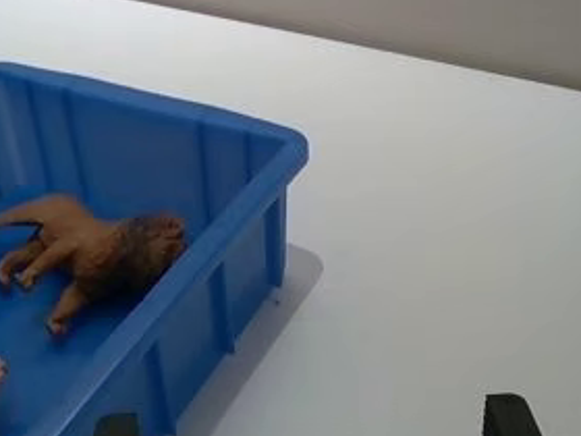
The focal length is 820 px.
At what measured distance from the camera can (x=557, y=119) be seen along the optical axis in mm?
501

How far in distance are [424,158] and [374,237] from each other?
0.254 feet

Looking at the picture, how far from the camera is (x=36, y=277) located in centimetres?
35.1

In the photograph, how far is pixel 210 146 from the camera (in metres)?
0.37

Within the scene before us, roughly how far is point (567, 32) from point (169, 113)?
0.930 feet

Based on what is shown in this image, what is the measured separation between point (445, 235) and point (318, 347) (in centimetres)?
10.1

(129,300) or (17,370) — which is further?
(129,300)

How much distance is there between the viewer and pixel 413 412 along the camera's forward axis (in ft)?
1.07

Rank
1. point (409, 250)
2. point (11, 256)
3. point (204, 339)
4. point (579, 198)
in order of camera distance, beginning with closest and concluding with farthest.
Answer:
point (204, 339) → point (11, 256) → point (409, 250) → point (579, 198)

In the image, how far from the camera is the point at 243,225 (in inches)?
12.16

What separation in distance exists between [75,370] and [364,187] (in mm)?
185

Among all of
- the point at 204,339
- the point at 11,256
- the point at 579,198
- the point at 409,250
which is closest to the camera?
the point at 204,339

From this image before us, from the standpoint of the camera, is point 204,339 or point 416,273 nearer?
point 204,339

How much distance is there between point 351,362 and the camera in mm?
347

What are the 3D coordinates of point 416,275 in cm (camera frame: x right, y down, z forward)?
(6.0, 2.7, 39.0)

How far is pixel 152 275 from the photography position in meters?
0.36

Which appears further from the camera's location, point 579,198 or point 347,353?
point 579,198

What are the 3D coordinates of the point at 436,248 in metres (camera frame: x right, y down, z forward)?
(0.072, 0.015, 0.405)

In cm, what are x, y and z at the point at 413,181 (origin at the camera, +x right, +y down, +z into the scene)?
(6.8, -2.0, 45.0)

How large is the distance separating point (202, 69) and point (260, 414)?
0.973 ft

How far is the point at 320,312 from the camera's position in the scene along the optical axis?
0.37 m

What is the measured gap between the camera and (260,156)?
36.0cm

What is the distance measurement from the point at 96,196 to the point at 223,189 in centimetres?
7.7
